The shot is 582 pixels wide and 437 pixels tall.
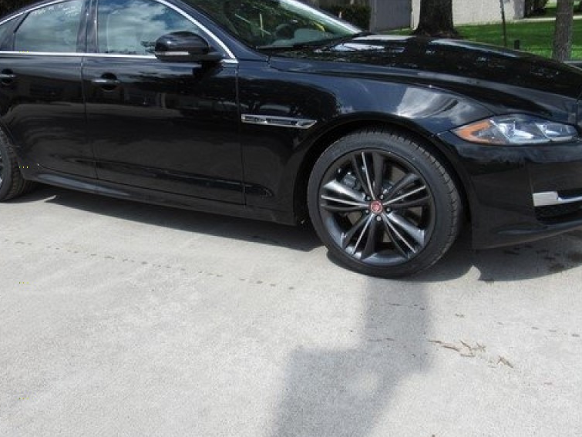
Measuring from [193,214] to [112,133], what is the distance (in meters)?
0.92

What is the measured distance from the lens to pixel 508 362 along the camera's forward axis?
110 inches

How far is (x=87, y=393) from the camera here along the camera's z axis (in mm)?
2689

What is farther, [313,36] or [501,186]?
[313,36]

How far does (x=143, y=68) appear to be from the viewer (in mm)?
3948

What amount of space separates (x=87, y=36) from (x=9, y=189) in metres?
1.55

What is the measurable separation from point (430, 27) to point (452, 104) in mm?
12577

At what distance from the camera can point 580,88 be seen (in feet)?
11.4

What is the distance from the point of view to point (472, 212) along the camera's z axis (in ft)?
10.7

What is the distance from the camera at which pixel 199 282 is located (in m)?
3.66

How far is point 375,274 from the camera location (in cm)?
357

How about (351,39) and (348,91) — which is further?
(351,39)

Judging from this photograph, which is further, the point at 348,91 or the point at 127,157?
the point at 127,157

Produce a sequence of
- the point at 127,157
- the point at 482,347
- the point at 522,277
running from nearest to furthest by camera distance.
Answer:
the point at 482,347, the point at 522,277, the point at 127,157

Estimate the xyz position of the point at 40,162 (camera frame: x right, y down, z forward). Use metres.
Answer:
(-1.88, -0.42, 4.71)

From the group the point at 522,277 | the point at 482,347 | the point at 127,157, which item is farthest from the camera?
the point at 127,157

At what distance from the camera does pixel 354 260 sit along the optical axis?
11.8ft

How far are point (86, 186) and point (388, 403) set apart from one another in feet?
9.33

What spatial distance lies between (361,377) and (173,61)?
2.13 metres

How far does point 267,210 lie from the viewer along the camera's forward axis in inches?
149

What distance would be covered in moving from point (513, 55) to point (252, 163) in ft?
5.75

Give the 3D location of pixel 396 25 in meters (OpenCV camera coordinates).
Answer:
(4.82, -8.85, 29.17)

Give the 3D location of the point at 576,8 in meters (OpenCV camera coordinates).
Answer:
(16.36, -12.10, 37.11)
